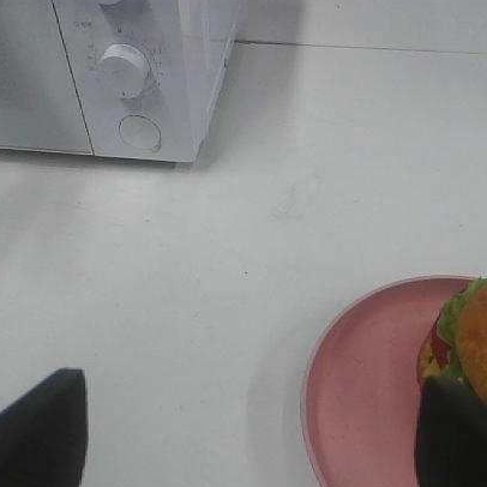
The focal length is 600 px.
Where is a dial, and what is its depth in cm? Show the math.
Location: (126, 77)
Opposite edges: (107, 89), (141, 52)
Size in the image = √((141 - 107)² + (89 - 52)²) = 50 px
Real size ≈ 3.9 cm
Distance = focal length · real size / size in the image = 600 · 3.9 / 50 = 46.8 cm
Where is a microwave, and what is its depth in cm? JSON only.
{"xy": [83, 73], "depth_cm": 47.8}
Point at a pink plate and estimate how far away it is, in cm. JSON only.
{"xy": [360, 389], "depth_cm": 38.6}
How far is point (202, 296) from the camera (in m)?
0.45
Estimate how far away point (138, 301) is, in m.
0.45
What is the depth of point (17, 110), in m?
0.51
